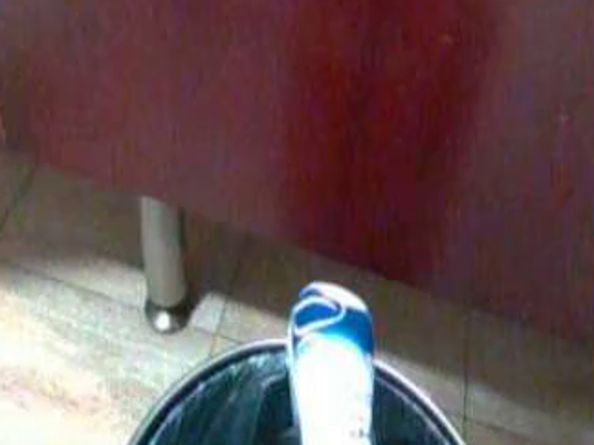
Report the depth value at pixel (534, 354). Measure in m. 0.781
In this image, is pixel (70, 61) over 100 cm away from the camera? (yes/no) no
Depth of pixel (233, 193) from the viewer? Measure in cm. 53.5
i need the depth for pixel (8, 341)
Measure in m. 0.737
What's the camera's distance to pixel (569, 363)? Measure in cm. 77.6
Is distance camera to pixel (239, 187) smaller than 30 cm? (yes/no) no
